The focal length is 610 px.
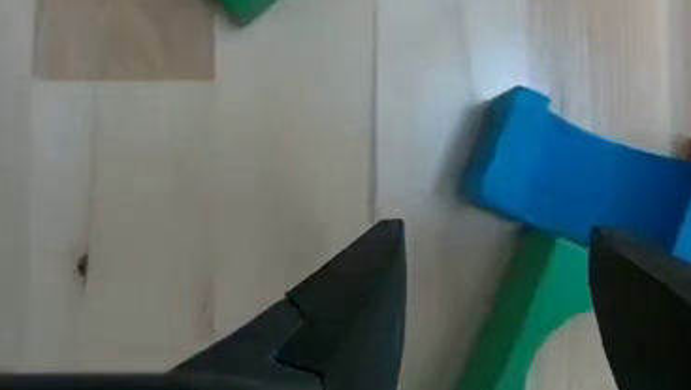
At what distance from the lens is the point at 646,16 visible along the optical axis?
165mm

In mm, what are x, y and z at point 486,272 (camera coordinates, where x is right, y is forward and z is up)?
(40, 170, -22)

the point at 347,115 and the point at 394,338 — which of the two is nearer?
the point at 394,338

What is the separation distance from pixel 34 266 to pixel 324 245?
7.4 cm

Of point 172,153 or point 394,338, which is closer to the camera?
point 394,338

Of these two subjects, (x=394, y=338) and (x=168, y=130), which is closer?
(x=394, y=338)

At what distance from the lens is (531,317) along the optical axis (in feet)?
0.467

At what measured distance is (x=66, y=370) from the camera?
176 millimetres

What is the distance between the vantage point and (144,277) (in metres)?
0.174

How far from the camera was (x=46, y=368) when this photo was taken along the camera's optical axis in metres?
0.176

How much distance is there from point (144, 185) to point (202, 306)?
36 millimetres

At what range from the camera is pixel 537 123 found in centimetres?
14.8

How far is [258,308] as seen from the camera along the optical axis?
17.3 centimetres

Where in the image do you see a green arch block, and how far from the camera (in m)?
[514, 364], 0.144 m

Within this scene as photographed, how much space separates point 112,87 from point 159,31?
19 millimetres

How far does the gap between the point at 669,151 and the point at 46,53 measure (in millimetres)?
175

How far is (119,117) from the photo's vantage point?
0.172m

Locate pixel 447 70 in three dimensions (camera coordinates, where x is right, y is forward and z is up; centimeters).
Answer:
(2.9, 16.8, 3.5)
